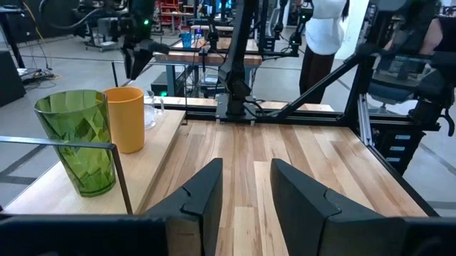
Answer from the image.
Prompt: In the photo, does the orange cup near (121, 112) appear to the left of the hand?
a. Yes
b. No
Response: a. Yes

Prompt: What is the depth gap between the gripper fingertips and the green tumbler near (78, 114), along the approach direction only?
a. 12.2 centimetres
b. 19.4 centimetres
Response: b. 19.4 centimetres

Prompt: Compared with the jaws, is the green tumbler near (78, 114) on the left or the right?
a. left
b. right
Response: a. left

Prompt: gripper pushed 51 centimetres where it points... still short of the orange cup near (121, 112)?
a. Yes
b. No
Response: b. No

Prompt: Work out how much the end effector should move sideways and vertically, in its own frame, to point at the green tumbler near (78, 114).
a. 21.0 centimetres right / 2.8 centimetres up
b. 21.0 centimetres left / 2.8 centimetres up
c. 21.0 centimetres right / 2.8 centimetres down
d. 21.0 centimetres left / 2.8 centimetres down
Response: d. 21.0 centimetres left / 2.8 centimetres down

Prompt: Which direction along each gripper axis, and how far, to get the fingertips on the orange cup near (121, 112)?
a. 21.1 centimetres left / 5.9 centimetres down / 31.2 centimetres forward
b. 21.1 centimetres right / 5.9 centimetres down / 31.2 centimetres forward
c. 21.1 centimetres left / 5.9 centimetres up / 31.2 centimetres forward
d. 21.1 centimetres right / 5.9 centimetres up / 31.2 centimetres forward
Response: a. 21.1 centimetres left / 5.9 centimetres down / 31.2 centimetres forward

